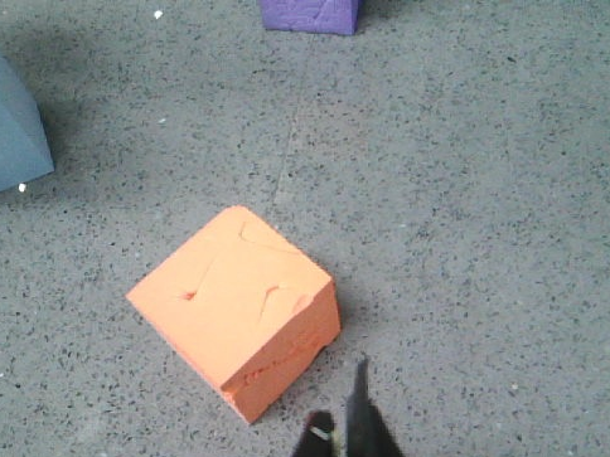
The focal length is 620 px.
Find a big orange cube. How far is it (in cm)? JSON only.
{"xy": [238, 299], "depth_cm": 25.1}
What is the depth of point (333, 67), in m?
0.385
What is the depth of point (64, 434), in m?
0.293
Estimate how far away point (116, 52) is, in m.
0.404
